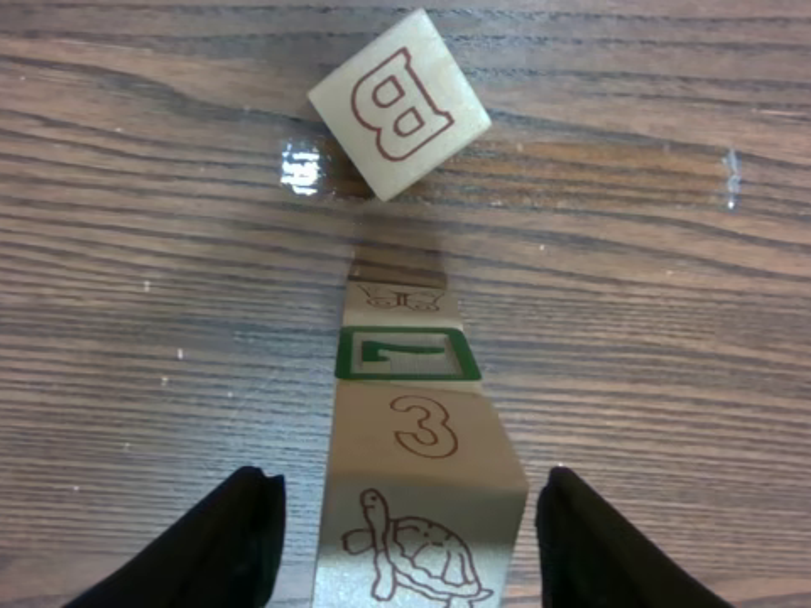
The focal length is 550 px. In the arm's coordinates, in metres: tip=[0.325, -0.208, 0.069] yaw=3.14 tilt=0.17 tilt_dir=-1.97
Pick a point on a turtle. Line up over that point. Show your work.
Turtle: at (421, 556)
Where the gripper would land: (386, 499)
Gap right in the picture ≈ 0.005 m
Gap up in the picture ≈ 0.000 m
Picture right, in the arm's axes = (cos(yaw), sin(yaw)) = (cos(3.14), sin(3.14)) = (-1.000, 0.002)
Picture up, in the arm's axes = (-sin(yaw), cos(yaw)) = (-0.002, -1.000)
Move = gap right × picture right + gap up × picture up = 0.005 × (-1.000, 0.002) + 0.000 × (-0.002, -1.000) = (-0.005, 0.000) m
Goal = tip + move = (0.325, -0.208) + (-0.005, 0.000) = (0.320, -0.208) m
Length of the move = √((-0.005)² + 0.000²) = 0.005 m
Already lined up (within 0.02 m)? 0.005 < 0.02, so yes
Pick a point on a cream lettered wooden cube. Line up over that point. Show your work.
Cream lettered wooden cube: at (396, 102)
Where the gripper would land: (386, 499)
Gap right in the picture ≈ 0.004 m
Gap up in the picture ≈ 0.068 m
Picture right, in the arm's axes = (cos(yaw), sin(yaw)) = (cos(3.14), sin(3.14)) = (-1.000, 0.002)
Picture up, in the arm's axes = (-sin(yaw), cos(yaw)) = (-0.002, -1.000)
Move = gap right × picture right + gap up × picture up = 0.004 × (-1.000, 0.002) + 0.068 × (-0.002, -1.000) = (-0.004, -0.068) m
Goal = tip + move = (0.325, -0.208) + (-0.004, -0.068) = (0.321, -0.276) m
Length of the move = √((-0.004)² + (-0.068)²) = 0.068 m
Already lined up (within 0.02 m)? 0.068 ≥ 0.02, so no
